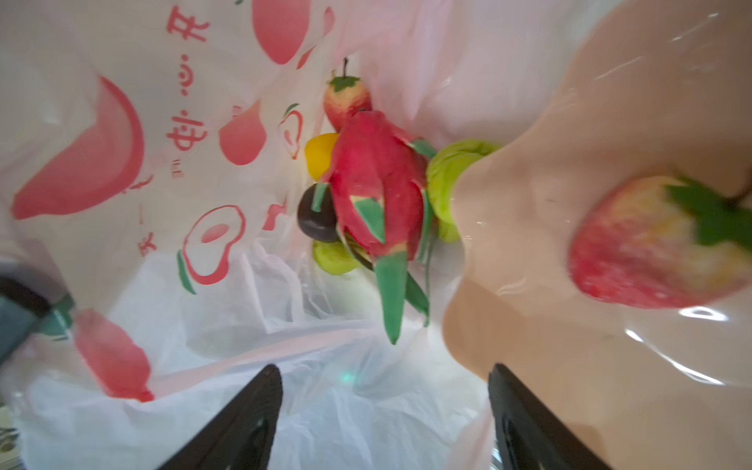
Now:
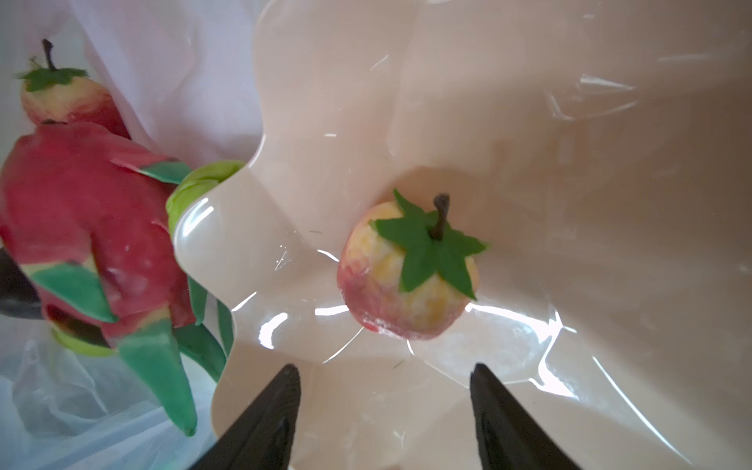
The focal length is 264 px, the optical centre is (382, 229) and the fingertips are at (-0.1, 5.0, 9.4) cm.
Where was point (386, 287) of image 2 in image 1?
[670, 242]
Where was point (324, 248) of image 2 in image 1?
[553, 216]
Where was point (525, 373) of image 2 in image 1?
out of view
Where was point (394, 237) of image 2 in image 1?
[689, 201]
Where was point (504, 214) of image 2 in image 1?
out of view
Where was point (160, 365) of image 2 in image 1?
[394, 283]
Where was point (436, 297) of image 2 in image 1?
[726, 262]
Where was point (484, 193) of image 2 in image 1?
out of view
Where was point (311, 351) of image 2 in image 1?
[517, 303]
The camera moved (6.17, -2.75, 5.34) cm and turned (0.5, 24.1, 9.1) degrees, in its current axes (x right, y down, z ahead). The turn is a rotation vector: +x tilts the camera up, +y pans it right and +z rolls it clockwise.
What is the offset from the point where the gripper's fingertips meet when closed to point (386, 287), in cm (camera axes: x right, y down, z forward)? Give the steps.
Same point in image 1: (670, 242)
Lens distortion: small
Corrected for the turn = (670, 242) rotated by (-0.5, -24.1, -9.1) degrees = (496, 214)
Parallax in x = 496 - 386 = 110 px
Pixels from centre = 496 - 382 = 114 px
Depth = (focal length × move right - pixels from centre × move ahead) / parallax = (264 × 6.17 - 114 × 5.34) / 110 = (1628.88 - 608.76) / 110 = 1020.12 / 110 = 9.3 cm
Right of the camera = (x - centre x) × depth / focal length = (386 - 382) × 9.3 / 264 = 0.1 cm
Down from the camera = (y - centre y) × depth / focal length = (287 - 229) × 9.3 / 264 = 2.0 cm
Offset = (right, down, depth) - fingertips = (0.1, 2.0, 9.3) - (-0.1, 5.0, 9.4) = (0.2, -3.0, -0.1) cm
Is that point where the fingertips would close? no
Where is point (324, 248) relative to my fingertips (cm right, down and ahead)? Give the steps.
Same point in image 1: (553, 216)
Lens distortion: small
Corrected for the turn = (553, 216) rotated by (-0.5, -24.1, -9.1) degrees = (420, 205)
Parallax in x = 420 - 324 = 96 px
Pixels from centre = 420 - 382 = 38 px
Depth = (focal length × move right - pixels from centre × move ahead) / parallax = (264 × 6.17 - 38 × 5.34) / 96 = (1628.88 - 202.92) / 96 = 1425.96 / 96 = 14.9 cm
Right of the camera = (x - centre x) × depth / focal length = (324 - 382) × 14.9 / 264 = -3.3 cm
Down from the camera = (y - centre y) × depth / focal length = (248 - 229) × 14.9 / 264 = 1.1 cm
Offset = (right, down, depth) - fingertips = (-3.3, 1.1, 14.9) - (-0.1, 5.0, 9.4) = (-3.2, -3.9, 5.5) cm
Is that point where the fingertips would close? no
